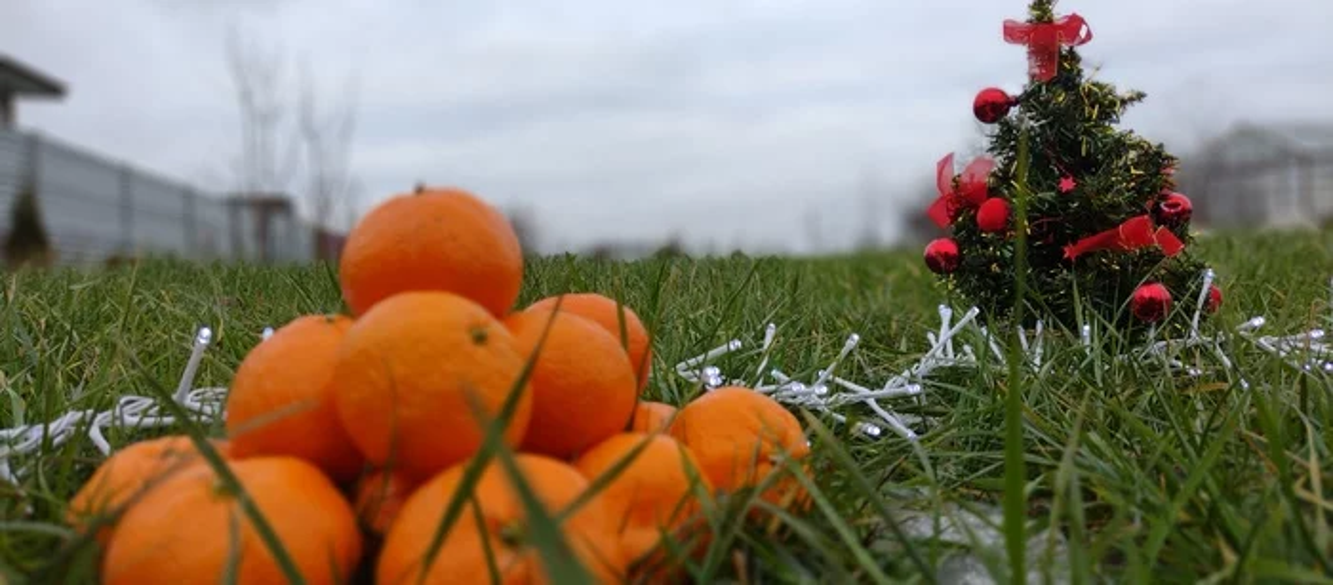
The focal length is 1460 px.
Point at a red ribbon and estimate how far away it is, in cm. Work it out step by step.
Location: (1128, 239)
Opposite edges: (1065, 246), (1179, 239)
Size in the image = sqrt((1179 - 1065)**2 + (246 - 239)**2) = 114 px
Real size ~ 5.5 cm
Distance from the camera = focal length * real size / size in the image = 1460 * 5.5 / 114 = 70.4 cm
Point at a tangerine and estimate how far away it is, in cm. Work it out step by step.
Location: (427, 382)
Opposite edges: (339, 414), (517, 345)
Size in the image = sqrt((517 - 339)**2 + (414 - 345)**2) = 191 px
Real size ~ 5.6 cm
Distance from the camera = focal length * real size / size in the image = 1460 * 5.6 / 191 = 42.8 cm
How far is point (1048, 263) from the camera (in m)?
0.760
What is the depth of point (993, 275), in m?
0.762
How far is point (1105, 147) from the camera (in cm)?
73.9
